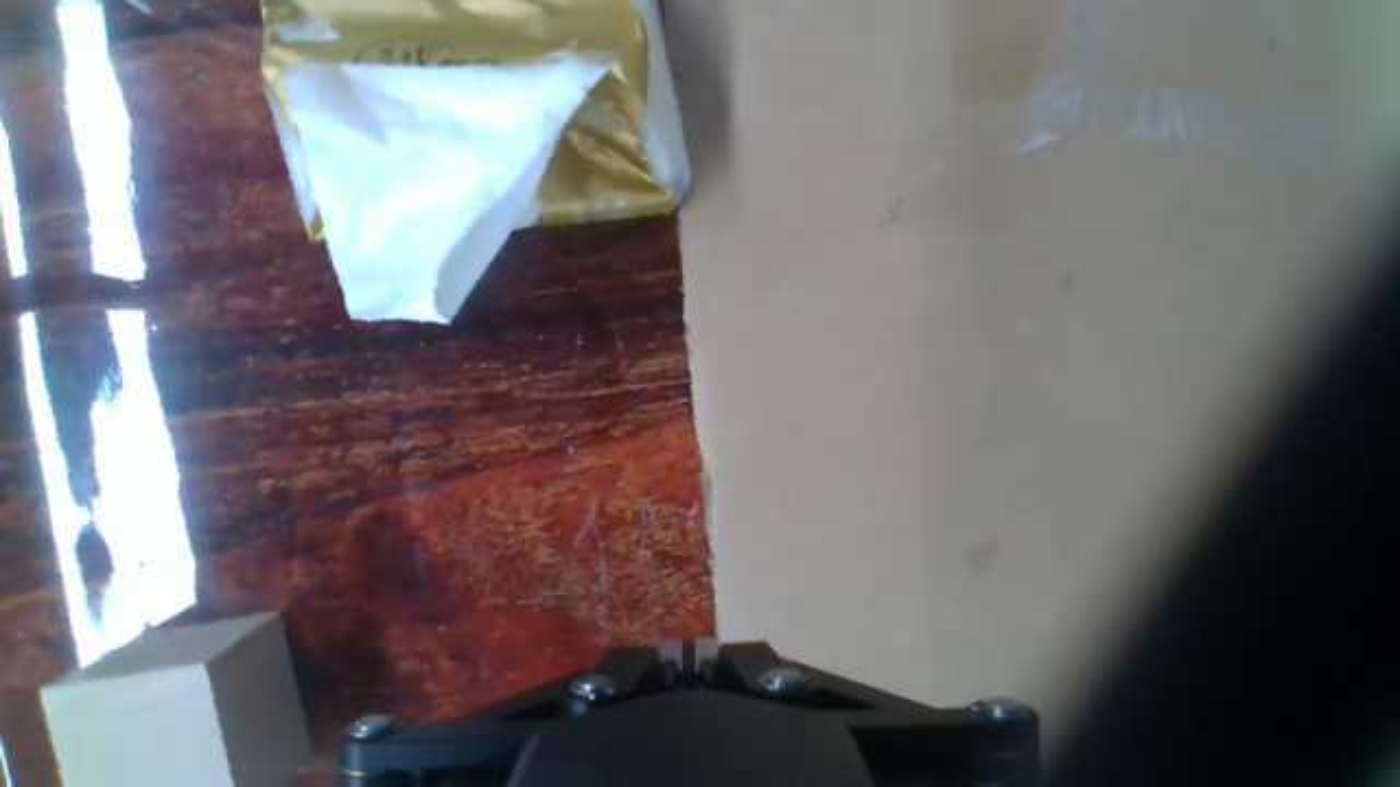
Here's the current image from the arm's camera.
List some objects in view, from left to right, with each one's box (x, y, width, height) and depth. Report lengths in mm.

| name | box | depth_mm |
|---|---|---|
| white block | [42, 612, 269, 175] | 339 |
| gold tissue packet | [262, 0, 427, 225] | 355 |
| brown cardboard sheet | [667, 0, 733, 743] | 377 |

